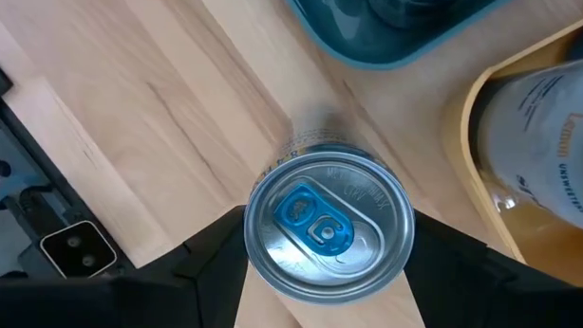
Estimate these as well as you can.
What's the depth of the spot at pixel (102, 218) in this frame? (in millimetres)
Answer:
265 mm
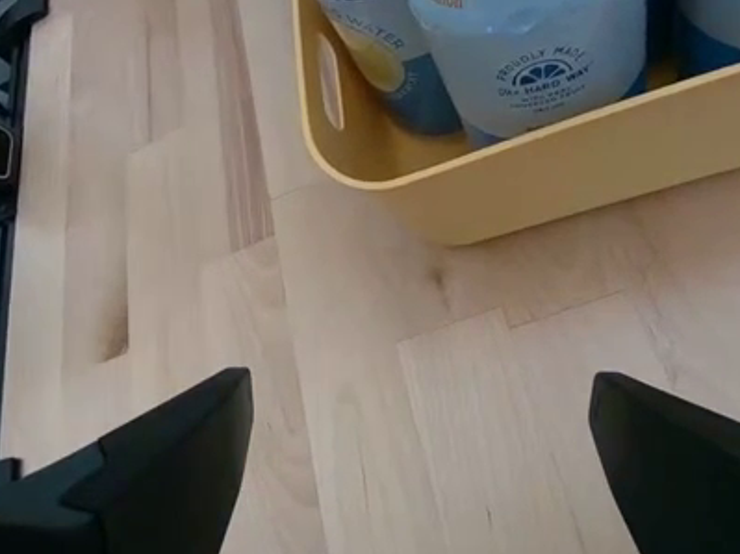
What's the depth of the spot at pixel (527, 314) in this frame? (in millimetres)
Answer:
239 mm
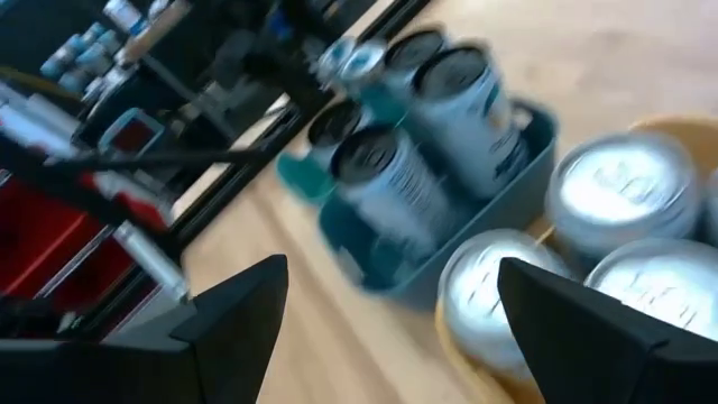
What's the depth of the spot at pixel (265, 324) in this frame? (in millimetres)
Answer:
87 mm
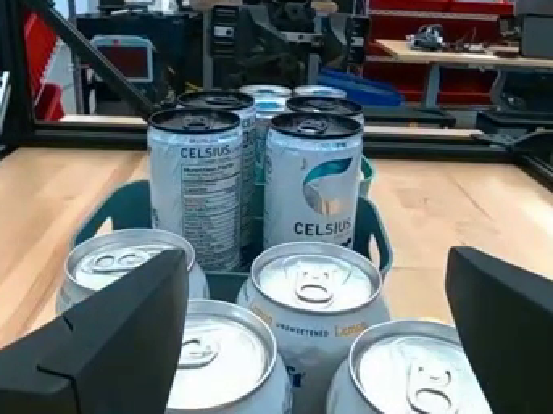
What's the depth of the spot at pixel (505, 50) in this frame? (in millimetres)
Answer:
2895 mm
